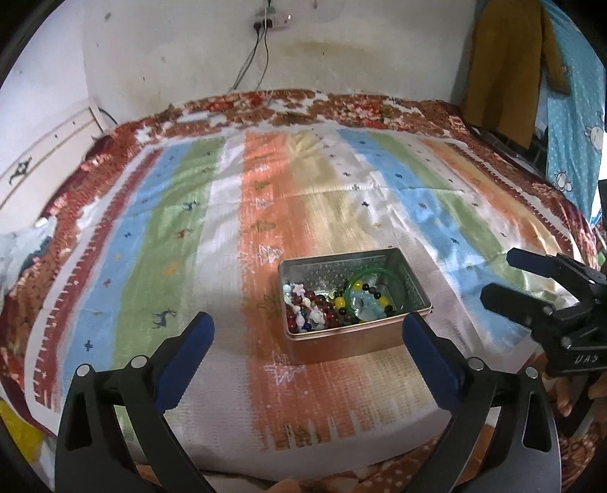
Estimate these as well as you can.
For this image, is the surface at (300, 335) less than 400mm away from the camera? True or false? true
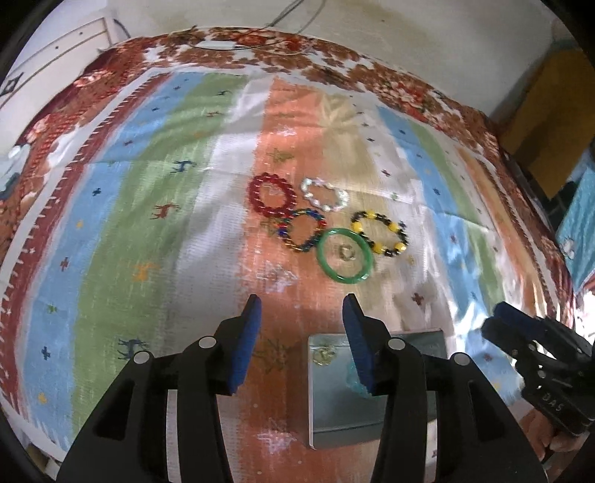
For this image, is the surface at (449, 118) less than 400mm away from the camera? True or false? false
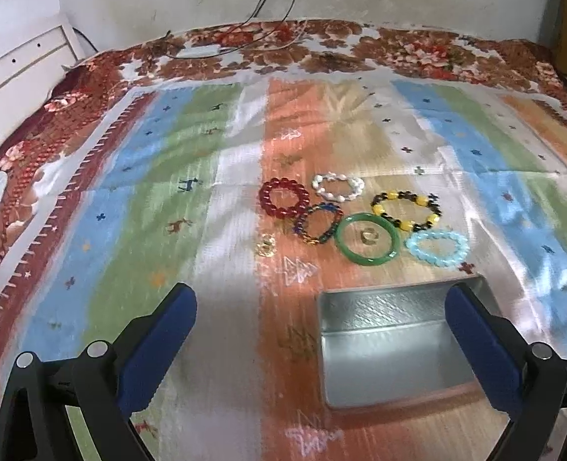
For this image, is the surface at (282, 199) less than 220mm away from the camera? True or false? false
